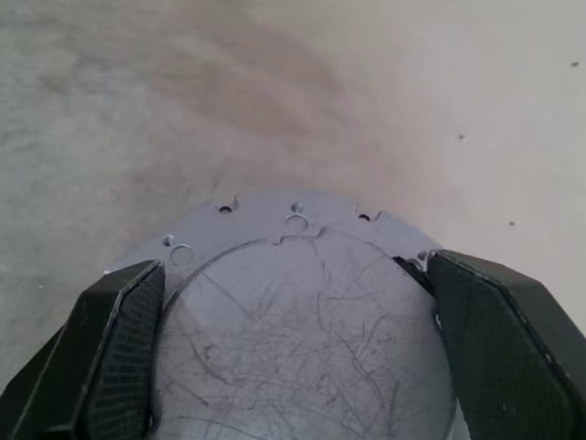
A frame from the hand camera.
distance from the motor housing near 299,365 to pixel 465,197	4.2 inches.
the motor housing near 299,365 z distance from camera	3.5 inches.
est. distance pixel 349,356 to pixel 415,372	0.5 inches.
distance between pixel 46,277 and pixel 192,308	2.3 inches.
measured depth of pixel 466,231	6.4 inches.
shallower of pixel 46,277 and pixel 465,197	Pixel 46,277.
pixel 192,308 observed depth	3.8 inches.
